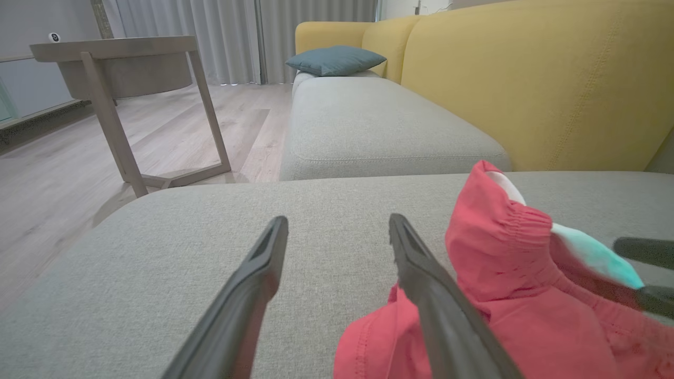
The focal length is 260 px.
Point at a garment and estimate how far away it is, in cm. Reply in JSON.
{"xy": [495, 263], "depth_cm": 15.2}
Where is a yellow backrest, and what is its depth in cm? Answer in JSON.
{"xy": [526, 78], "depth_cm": 61.3}
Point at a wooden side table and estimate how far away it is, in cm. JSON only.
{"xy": [115, 69], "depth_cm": 68.8}
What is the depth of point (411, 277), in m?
0.081
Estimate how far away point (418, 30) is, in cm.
124.7
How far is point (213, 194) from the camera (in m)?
0.374
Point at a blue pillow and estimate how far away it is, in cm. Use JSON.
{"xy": [335, 59], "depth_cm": 152.4}
